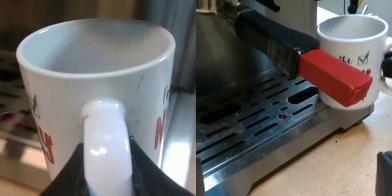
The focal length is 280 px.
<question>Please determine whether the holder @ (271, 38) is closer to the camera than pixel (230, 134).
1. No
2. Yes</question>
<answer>2. Yes</answer>
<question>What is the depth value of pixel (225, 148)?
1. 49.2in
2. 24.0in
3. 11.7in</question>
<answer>3. 11.7in</answer>
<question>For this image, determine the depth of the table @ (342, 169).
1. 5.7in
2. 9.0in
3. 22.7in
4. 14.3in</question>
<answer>4. 14.3in</answer>
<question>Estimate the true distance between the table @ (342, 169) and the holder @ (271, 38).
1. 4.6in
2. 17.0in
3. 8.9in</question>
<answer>3. 8.9in</answer>
